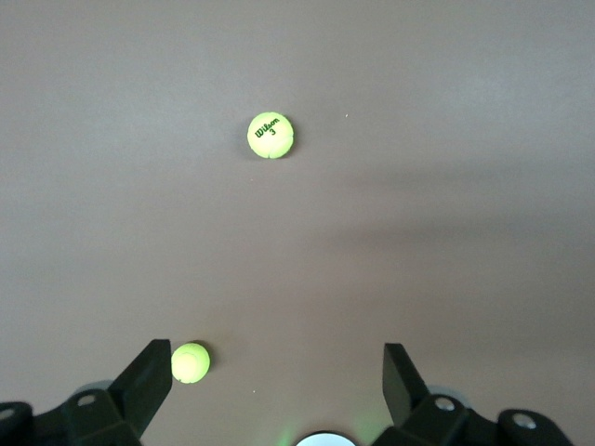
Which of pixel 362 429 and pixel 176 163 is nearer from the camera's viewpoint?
pixel 176 163

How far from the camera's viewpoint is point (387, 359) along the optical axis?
14.6 cm

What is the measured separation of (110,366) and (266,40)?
645 mm

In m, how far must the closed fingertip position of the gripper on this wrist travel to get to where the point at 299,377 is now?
0.563

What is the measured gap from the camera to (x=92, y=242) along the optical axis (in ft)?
2.044

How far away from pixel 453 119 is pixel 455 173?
0.086 meters

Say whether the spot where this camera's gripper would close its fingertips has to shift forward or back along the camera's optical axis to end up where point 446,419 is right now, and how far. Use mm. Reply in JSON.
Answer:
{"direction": "back", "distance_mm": 66}

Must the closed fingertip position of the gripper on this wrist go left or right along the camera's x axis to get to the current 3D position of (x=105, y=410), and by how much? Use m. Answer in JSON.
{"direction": "left", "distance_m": 0.044}

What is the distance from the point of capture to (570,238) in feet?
2.017

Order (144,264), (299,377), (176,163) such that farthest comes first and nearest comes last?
(299,377)
(144,264)
(176,163)

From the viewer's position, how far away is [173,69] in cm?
55.7

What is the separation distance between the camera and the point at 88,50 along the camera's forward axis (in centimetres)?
55.2

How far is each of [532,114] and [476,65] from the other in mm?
121

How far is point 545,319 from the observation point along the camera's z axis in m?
0.649

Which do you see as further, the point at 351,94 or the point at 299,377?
the point at 299,377

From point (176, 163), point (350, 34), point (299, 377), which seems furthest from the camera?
point (299, 377)

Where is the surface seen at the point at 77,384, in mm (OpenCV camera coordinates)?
(-429, 303, 688)

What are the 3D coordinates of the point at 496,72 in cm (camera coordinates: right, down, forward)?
(30.5, -24.1, 55.4)

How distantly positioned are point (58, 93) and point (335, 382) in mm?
689

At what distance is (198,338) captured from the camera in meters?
0.664

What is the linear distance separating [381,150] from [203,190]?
0.986ft

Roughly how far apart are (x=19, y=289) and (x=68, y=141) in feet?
0.949

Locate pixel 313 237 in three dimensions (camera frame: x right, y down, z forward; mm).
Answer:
(23, 18, 617)

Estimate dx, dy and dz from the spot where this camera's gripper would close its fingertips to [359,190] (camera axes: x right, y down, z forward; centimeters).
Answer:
(10.8, -12.4, 43.4)

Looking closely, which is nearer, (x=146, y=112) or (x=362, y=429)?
(x=146, y=112)

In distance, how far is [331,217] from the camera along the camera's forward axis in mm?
609

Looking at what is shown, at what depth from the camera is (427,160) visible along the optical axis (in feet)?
1.923
